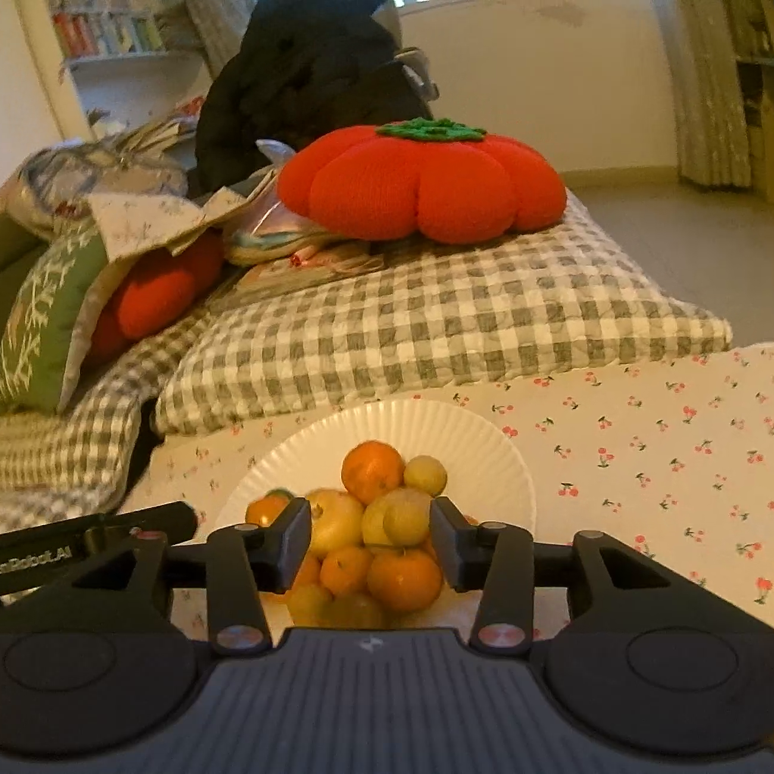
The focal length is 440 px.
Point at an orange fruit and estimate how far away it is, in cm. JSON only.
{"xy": [371, 471], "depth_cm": 27.9}
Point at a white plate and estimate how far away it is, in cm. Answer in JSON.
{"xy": [490, 482], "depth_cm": 25.9}
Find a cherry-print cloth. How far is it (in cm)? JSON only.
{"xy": [715, 463], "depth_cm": 24.1}
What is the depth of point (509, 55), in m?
1.511
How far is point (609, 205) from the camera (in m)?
1.607
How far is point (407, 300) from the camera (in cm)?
41.0
